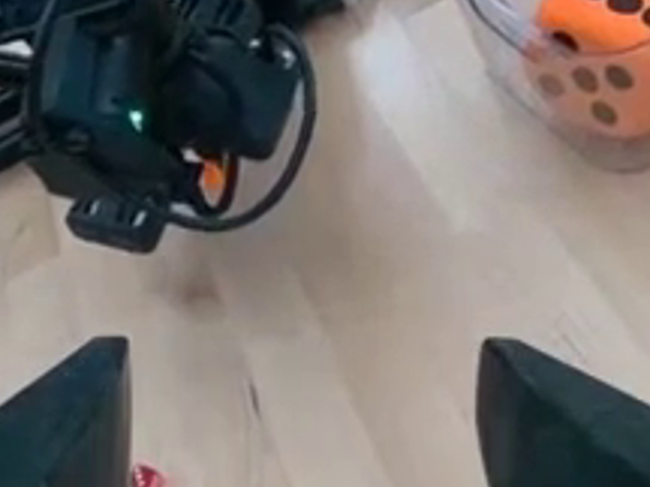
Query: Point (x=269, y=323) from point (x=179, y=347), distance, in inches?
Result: roughly 2.3 in
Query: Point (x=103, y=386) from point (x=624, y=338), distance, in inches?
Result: roughly 17.9 in
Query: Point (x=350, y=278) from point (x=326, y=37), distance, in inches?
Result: roughly 8.3 in
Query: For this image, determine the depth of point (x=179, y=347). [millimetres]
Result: roughly 588 mm
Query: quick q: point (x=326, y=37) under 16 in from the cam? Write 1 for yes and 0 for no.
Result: 0
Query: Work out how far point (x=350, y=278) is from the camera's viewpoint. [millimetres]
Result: roughly 580 mm
